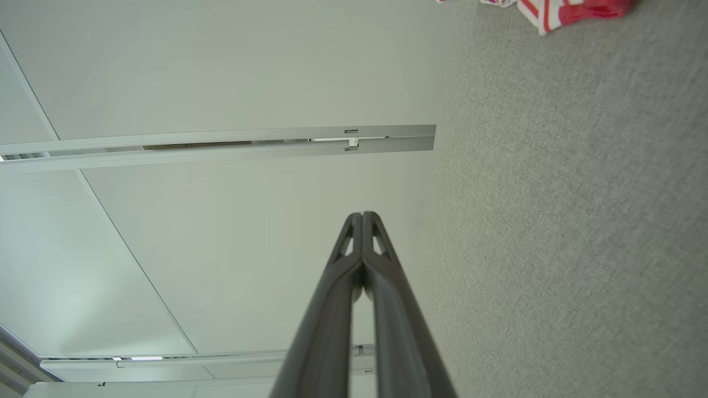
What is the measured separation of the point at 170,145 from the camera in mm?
713

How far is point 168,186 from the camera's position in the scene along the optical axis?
77.6 cm

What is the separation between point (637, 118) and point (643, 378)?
121 mm

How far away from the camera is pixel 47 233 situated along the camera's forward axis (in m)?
0.812

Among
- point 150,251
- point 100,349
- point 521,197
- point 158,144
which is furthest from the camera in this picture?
point 100,349

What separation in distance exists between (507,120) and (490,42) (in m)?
0.076

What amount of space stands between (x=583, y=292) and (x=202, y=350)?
60.53 inches

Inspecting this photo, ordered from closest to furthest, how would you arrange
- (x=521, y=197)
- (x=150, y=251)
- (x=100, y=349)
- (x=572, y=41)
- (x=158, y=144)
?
1. (x=572, y=41)
2. (x=521, y=197)
3. (x=158, y=144)
4. (x=150, y=251)
5. (x=100, y=349)

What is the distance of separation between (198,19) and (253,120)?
235mm

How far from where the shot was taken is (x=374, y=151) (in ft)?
2.459

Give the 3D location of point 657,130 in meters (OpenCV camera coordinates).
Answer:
(0.128, -0.029, 0.109)

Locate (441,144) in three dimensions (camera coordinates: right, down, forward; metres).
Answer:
(0.120, -0.073, 0.374)

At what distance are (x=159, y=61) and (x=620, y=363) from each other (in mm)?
846

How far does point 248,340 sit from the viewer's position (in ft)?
4.016

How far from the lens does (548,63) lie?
16.5cm

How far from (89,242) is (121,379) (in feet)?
3.053

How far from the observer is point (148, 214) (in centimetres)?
82.4

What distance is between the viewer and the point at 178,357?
1220 mm

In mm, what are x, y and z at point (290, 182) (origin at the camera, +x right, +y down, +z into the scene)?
(-182, -44, 789)

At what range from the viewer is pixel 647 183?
0.114 m

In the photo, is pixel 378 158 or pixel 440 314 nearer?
pixel 440 314

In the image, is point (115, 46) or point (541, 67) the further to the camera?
point (115, 46)

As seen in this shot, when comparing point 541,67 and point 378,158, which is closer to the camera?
point 541,67
